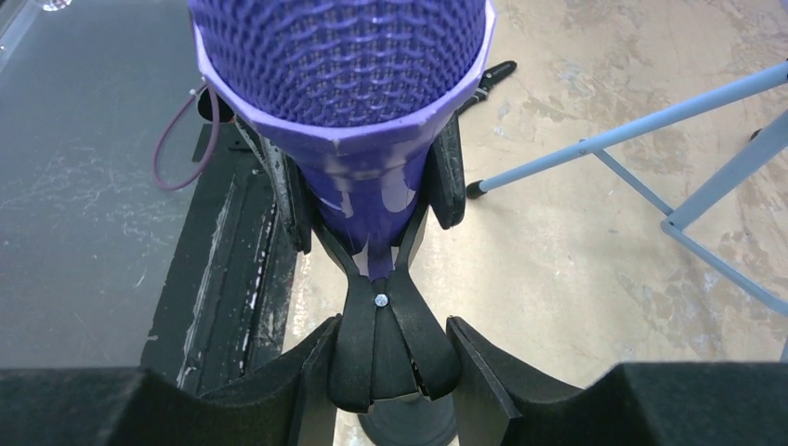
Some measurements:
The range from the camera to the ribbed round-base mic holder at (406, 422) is thirty-eight centimetres.
